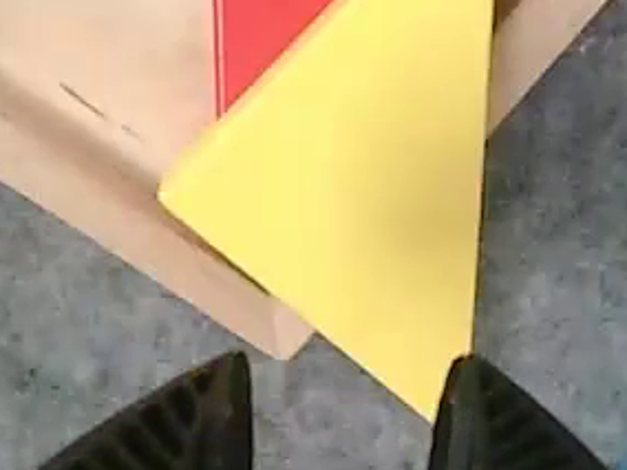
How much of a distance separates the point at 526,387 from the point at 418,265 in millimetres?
39

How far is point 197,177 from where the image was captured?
0.516 feet

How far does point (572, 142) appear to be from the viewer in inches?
6.58

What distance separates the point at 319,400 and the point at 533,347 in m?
0.041

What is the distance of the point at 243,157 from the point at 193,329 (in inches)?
1.60

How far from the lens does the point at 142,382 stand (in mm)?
186

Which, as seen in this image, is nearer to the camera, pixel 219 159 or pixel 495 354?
pixel 219 159

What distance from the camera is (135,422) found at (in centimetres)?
11.2

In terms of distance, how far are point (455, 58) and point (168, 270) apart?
6.1cm

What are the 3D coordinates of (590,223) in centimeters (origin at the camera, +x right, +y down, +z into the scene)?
(4.8, -0.2, 17.3)

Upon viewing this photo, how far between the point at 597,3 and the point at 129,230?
3.35 inches

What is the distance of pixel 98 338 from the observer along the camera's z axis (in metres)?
0.183

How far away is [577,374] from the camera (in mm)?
184

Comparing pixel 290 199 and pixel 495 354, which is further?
pixel 495 354

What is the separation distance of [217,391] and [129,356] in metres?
0.068

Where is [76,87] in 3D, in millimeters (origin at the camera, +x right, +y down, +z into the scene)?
(-39, -25, 165)

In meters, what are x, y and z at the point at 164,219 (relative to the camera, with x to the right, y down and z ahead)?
(-0.025, -0.003, 0.169)

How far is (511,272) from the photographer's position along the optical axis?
0.579 feet

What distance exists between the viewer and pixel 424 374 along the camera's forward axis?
17.3 cm

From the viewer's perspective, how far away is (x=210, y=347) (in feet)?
0.601
